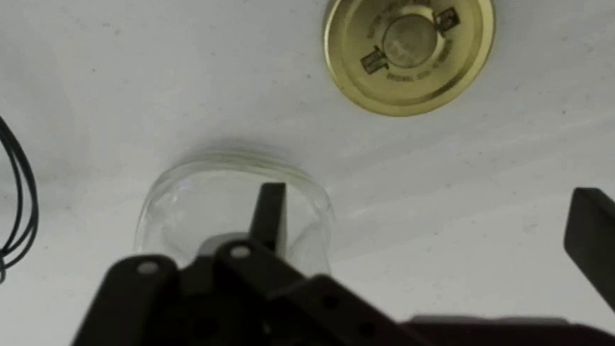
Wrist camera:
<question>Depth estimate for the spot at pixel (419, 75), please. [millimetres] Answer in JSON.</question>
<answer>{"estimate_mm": 205}</answer>
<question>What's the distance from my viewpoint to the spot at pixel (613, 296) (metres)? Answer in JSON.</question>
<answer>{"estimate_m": 0.132}</answer>
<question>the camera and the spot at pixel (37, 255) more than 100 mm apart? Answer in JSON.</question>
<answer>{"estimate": true}</answer>
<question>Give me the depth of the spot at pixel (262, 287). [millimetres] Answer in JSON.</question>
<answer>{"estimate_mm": 103}</answer>
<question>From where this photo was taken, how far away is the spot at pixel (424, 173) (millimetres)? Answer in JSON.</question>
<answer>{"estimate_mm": 243}</answer>
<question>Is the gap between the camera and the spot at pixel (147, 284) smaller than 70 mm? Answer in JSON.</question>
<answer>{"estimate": false}</answer>
